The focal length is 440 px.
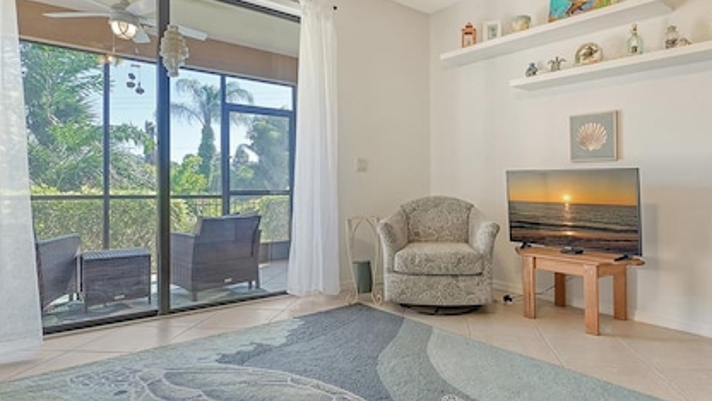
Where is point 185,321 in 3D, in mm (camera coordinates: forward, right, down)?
(3196, -1138, 820)

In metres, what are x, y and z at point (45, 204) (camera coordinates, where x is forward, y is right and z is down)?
(3.14, -2.00, 0.02)

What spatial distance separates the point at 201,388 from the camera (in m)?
2.12

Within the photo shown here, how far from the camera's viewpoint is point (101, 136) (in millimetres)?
3271

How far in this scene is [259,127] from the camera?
147 inches

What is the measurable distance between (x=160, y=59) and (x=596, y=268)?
3270 mm

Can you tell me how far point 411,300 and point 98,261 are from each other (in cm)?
218

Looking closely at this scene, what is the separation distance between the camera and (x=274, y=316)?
3259mm

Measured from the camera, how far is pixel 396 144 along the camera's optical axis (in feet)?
14.0

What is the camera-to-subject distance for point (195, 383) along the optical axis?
2180 millimetres

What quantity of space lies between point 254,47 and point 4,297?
236 cm

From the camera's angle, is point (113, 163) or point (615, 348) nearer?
point (615, 348)

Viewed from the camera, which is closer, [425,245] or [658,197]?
[658,197]

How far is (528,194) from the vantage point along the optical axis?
3253mm

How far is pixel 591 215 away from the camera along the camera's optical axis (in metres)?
2.86

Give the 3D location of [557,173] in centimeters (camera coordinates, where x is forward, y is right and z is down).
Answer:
(306, 148, -20)

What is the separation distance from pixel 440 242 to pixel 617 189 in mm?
1420

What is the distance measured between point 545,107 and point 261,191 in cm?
245

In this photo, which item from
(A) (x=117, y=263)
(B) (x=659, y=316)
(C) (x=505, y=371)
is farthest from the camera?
(A) (x=117, y=263)

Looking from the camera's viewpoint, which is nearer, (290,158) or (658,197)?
(658,197)

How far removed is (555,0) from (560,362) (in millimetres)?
2689

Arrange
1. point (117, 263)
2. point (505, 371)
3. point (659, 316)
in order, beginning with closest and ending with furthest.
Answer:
point (505, 371)
point (659, 316)
point (117, 263)

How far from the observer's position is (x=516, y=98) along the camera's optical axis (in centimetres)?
368
